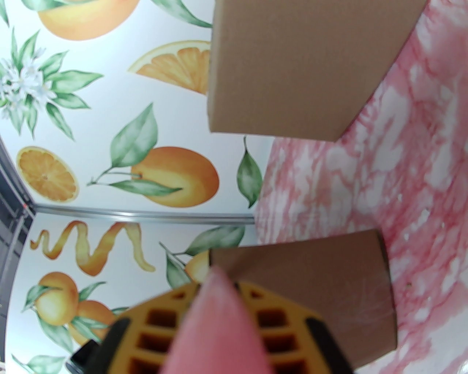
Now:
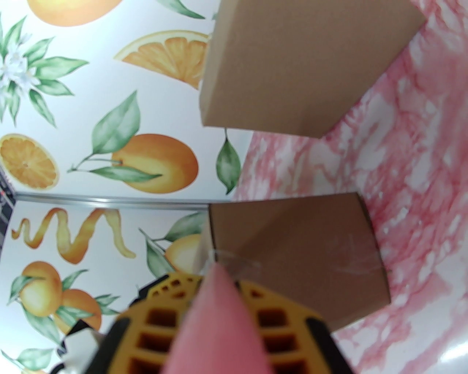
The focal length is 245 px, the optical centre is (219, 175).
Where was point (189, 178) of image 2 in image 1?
[210, 192]
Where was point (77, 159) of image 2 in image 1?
[97, 172]
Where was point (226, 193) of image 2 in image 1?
[249, 207]
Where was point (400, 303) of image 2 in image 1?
[421, 318]
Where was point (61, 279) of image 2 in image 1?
[78, 290]
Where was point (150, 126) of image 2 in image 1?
[168, 139]
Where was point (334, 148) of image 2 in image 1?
[350, 150]
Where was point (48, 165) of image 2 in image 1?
[67, 178]
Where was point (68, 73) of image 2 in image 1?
[84, 86]
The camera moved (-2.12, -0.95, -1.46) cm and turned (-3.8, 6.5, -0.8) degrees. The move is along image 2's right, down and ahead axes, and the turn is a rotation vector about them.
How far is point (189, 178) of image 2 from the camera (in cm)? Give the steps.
In image 1: (210, 192)
Lens distortion: small
Corrected for the turn = (210, 192) rotated by (3.8, -6.5, 0.8) degrees = (182, 175)
Disparity in x = 182 - 189 = -7 px, too small to triangulate
Depth by eye ≈ 80.9 cm
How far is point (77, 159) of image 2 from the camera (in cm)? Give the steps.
In image 1: (97, 172)
Lens distortion: too large to triangulate
Depth by eye ≈ 68.6 cm
